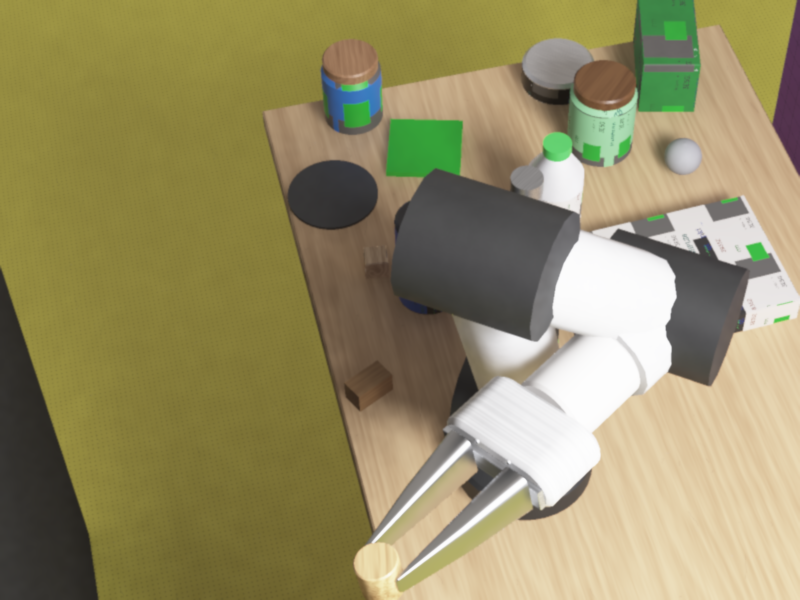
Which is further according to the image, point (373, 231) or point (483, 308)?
point (373, 231)

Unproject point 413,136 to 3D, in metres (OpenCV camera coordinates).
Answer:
(0.016, -0.189, 1.992)

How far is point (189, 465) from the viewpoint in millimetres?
2731

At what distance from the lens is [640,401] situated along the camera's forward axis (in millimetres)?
1761

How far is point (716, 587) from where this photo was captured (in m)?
1.626

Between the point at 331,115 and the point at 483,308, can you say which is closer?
the point at 483,308

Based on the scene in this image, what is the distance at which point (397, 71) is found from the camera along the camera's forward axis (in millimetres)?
3271

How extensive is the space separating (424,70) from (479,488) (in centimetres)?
172.2

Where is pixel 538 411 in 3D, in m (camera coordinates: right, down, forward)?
(0.110, 0.088, 1.369)

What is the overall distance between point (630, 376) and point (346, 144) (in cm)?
69.6

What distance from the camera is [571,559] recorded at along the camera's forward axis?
64.92 inches

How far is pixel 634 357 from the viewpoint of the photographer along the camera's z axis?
139.3 cm

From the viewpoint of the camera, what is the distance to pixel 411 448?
1733 millimetres

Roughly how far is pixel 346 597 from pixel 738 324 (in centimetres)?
98.3

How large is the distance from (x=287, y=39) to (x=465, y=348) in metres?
1.982

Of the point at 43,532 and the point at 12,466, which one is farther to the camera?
the point at 43,532

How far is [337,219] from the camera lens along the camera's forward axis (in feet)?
6.302
